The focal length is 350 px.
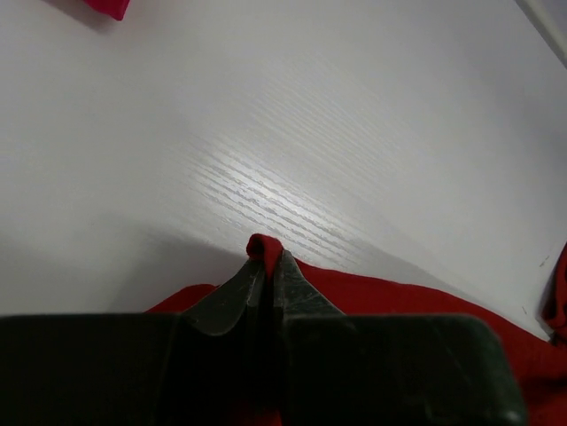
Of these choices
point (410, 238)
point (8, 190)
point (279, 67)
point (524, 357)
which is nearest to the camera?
point (8, 190)

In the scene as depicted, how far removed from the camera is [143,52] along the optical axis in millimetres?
181

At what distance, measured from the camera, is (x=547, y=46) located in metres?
0.337

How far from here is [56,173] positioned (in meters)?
0.165

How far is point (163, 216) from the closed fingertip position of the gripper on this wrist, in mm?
72

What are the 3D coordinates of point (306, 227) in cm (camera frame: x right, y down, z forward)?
(1.3, 0.6, 22.3)

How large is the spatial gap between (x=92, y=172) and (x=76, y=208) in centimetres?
1.9

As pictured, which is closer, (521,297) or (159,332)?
(159,332)

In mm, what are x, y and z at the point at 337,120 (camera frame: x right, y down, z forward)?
(35, -66, 233)

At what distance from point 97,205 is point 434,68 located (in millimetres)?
259

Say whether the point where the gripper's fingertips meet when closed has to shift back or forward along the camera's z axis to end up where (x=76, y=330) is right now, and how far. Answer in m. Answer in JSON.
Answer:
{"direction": "back", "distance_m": 0.117}

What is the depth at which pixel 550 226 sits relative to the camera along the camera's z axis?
342 mm

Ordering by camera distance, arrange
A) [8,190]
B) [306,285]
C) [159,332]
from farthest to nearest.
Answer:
[8,190] > [306,285] > [159,332]

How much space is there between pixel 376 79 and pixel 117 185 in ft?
0.611

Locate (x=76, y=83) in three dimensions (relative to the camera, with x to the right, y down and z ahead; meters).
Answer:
(-0.103, -0.066, 0.168)

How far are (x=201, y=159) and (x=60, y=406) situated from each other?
176mm

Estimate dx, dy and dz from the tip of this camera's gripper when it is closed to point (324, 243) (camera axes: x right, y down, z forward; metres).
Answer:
(0.031, 0.001, 0.080)

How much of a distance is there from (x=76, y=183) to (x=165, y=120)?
55 millimetres

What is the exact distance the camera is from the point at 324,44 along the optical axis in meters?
0.228

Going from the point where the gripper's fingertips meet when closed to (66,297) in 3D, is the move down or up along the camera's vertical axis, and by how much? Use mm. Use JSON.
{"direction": "down", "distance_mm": 22}

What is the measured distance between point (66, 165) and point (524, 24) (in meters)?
0.394

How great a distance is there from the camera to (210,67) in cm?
19.6

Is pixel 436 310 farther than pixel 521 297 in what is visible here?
No

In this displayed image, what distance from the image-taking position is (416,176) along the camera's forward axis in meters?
0.264

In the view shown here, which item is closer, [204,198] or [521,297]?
[204,198]

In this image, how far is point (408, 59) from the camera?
260 millimetres

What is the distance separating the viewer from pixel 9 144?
6.18 inches
